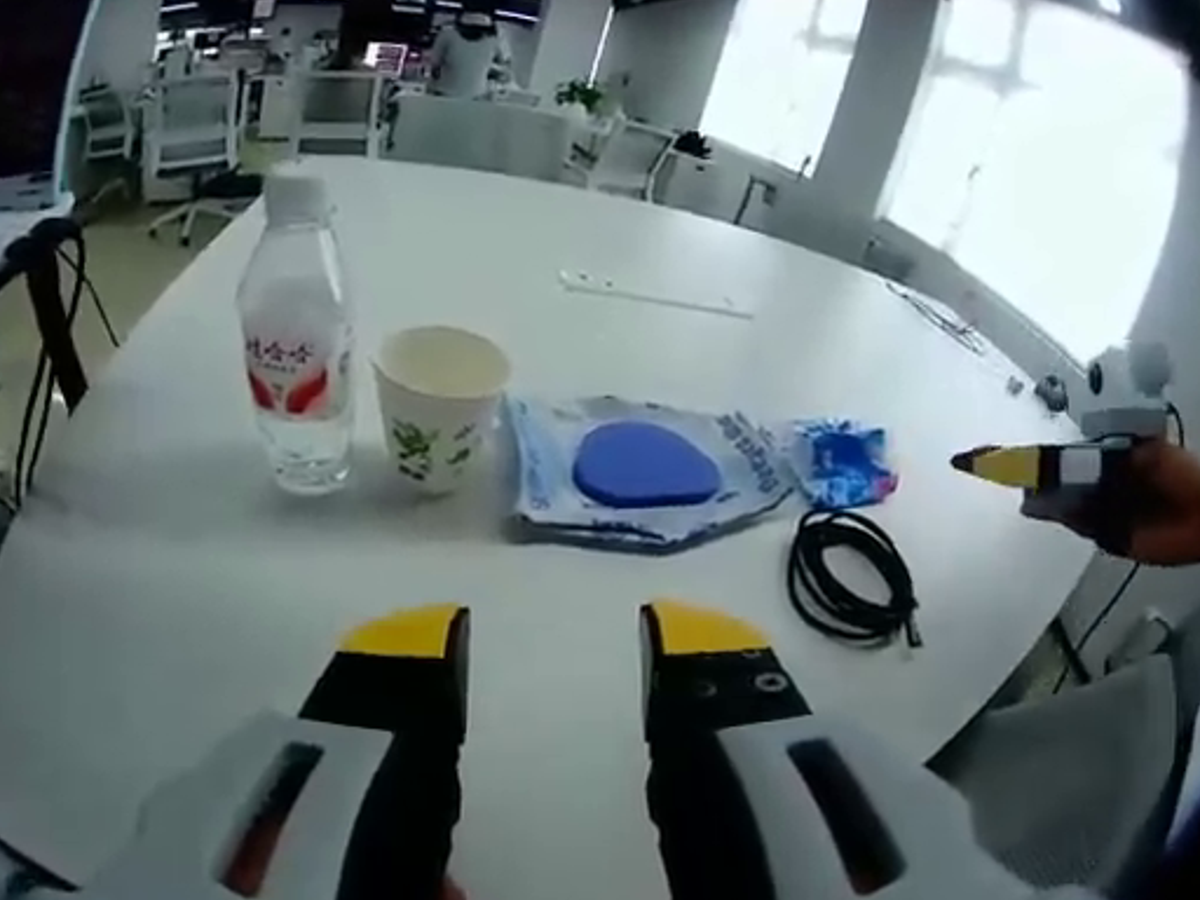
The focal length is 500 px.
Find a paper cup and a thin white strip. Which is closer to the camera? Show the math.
Paper cup: pixel (441, 404), depth ≈ 23.6 cm
Thin white strip: pixel (655, 291), depth ≈ 64.4 cm
Compare the depths: 23.6 < 64.4
Closer: paper cup
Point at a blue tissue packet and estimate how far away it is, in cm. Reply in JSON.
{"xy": [840, 460], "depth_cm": 39.5}
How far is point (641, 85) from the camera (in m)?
5.30
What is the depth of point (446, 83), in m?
2.45
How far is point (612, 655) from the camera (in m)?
0.22
